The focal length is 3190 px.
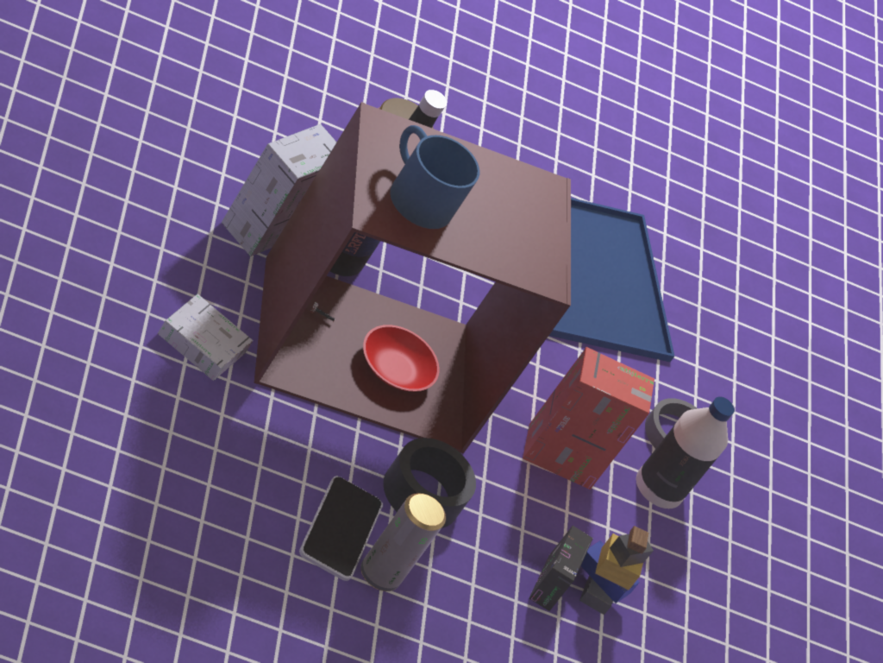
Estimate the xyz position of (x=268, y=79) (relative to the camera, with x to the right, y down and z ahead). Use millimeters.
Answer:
(-234, -340, 4311)

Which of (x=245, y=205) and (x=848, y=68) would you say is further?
(x=848, y=68)

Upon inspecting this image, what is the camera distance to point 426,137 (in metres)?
3.780

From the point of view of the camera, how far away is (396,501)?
12.771 ft

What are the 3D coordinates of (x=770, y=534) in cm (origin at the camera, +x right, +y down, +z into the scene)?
(43.0, 26.6, 416.9)

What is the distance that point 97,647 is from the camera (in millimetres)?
3562

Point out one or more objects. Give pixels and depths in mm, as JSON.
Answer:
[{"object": "bottle", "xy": [685, 454], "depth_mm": 4042}, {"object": "can", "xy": [403, 542], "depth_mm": 3737}]

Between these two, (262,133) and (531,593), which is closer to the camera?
(531,593)

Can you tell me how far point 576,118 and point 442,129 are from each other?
0.792 ft

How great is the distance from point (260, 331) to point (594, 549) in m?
0.497

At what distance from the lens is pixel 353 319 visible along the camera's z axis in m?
4.076

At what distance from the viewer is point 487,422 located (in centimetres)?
407.0

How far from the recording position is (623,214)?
4446 millimetres

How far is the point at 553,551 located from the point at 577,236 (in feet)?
1.940

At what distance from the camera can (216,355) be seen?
3.896 m

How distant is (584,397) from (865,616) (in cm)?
50.7

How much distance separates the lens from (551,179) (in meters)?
3.954

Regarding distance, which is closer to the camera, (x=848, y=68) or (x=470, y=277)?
(x=470, y=277)
